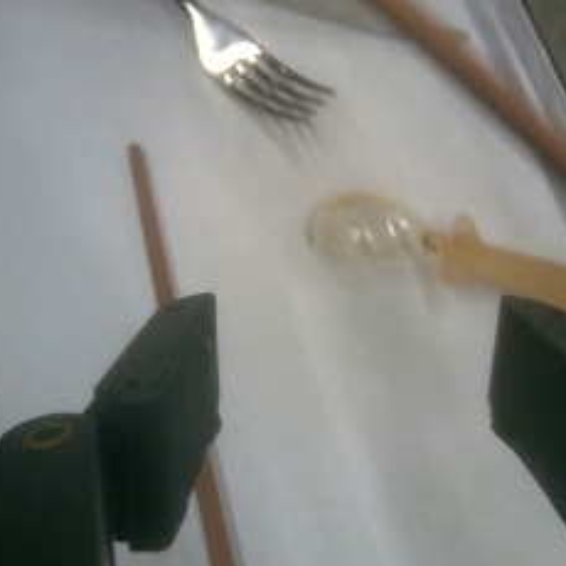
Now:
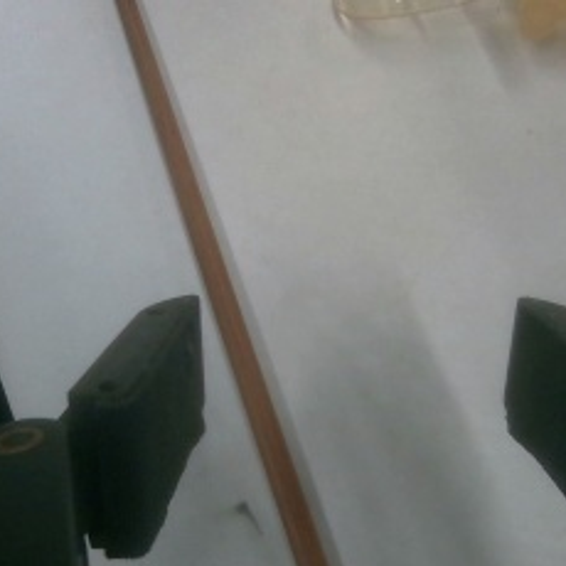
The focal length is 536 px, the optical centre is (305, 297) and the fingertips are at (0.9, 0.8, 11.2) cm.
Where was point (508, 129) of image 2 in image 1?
[429, 342]
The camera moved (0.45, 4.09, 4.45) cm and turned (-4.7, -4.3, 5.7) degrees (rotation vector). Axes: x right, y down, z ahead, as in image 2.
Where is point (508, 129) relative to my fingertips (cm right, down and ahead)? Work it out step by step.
Match in image 1: (429, 342)
Lens distortion: small
Corrected for the turn = (429, 342) rotated by (4.7, 4.3, -5.7) degrees = (474, 284)
Disparity in y = 284 − 129 = 155 px
Pixels from centre = 284 − 297 = -13 px
Depth = (focal length × move down − pixels from centre × move ahead) / disparity = (536 × 4.09 − (-13) × 4.45) / 155 = (2192.24 − (-57.85)) / 155 = 2250.09 / 155 = 14.5 cm
Right of the camera = (x − centre x) × depth / focal length = (508 − 305) × 14.5 / 536 = 5.5 cm
Down from the camera = (y − centre y) × depth / focal length = (129 − 297) × 14.5 / 536 = -4.5 cm
Offset = (right, down, depth) − fingertips = (5.5, -4.5, 14.5) − (0.9, 0.8, 11.2) = (4.6, -5.3, 3.3) cm
Would closing now pinch that exact spot? no
